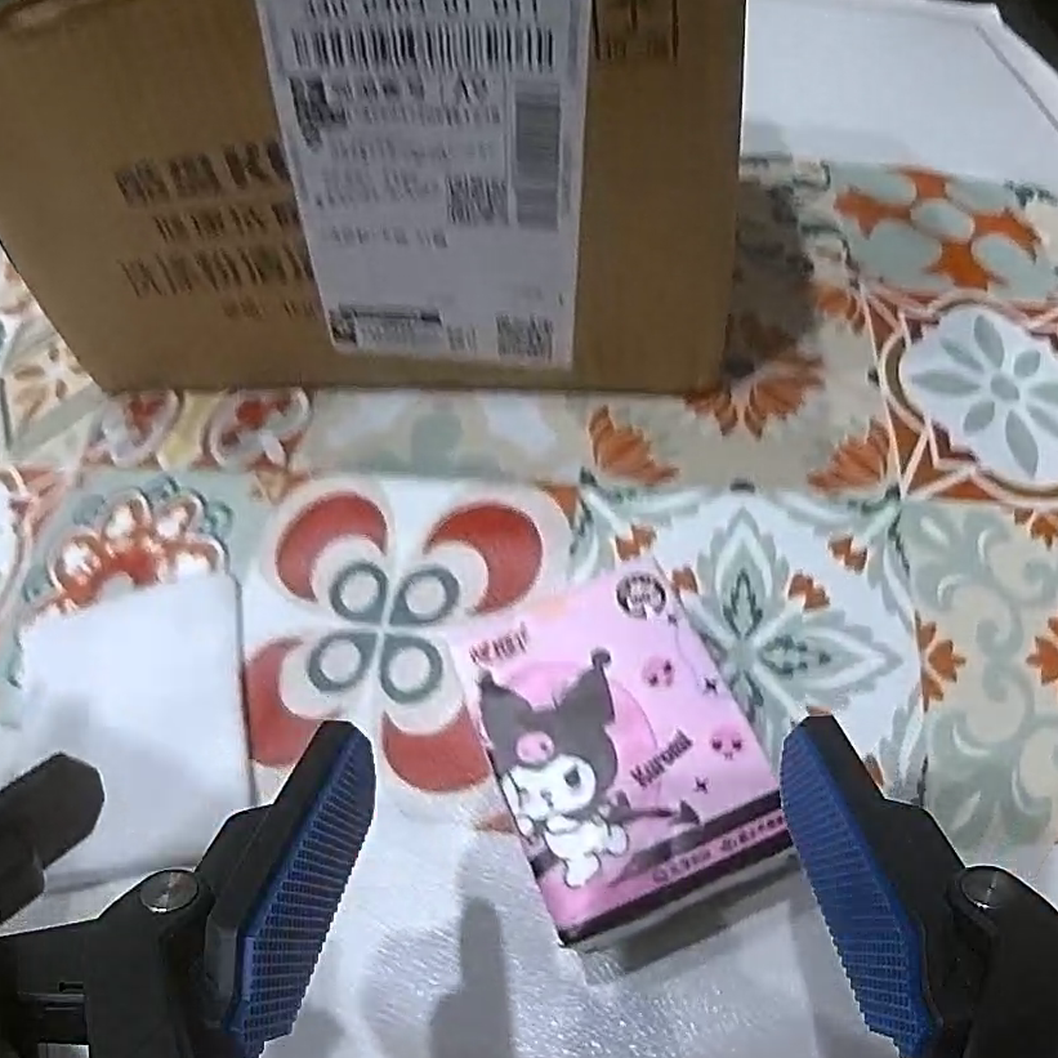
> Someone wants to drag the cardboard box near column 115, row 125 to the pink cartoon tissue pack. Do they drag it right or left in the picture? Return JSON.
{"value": "right"}
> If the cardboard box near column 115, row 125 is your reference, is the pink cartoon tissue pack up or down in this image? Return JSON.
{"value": "down"}
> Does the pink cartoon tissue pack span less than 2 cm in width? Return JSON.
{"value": false}
